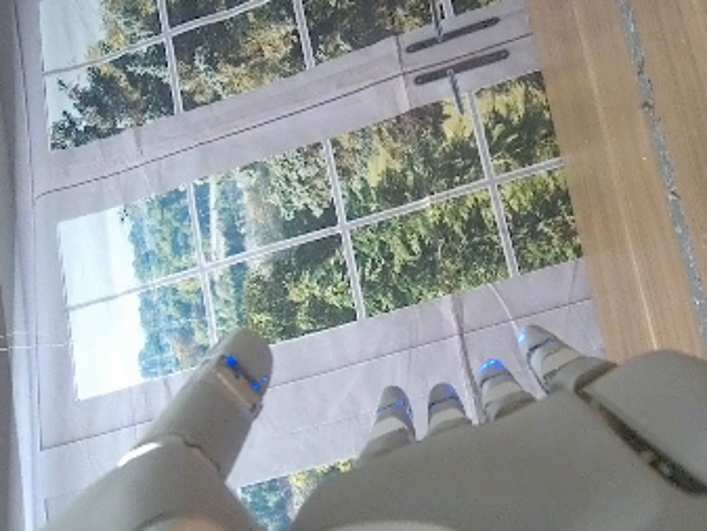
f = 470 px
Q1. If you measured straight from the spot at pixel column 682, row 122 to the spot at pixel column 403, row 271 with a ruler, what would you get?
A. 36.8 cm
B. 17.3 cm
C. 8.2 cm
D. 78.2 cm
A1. A

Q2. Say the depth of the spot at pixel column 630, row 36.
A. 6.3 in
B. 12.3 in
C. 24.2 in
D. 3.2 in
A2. B

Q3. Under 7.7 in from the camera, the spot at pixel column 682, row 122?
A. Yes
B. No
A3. B

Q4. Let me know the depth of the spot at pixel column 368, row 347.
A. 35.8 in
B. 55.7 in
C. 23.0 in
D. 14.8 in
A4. C

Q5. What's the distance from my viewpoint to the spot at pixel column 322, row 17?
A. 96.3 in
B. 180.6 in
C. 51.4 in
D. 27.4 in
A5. D

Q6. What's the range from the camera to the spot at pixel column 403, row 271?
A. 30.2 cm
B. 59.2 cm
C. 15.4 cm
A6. B

